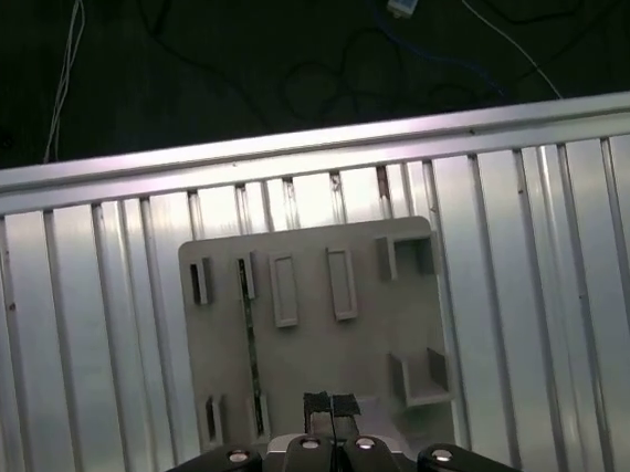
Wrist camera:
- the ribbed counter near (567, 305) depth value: 37.7 cm
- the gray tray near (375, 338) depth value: 35.6 cm
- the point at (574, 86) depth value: 125.5 cm
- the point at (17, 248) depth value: 34.8 cm
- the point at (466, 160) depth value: 37.8 cm
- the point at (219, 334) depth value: 34.9 cm
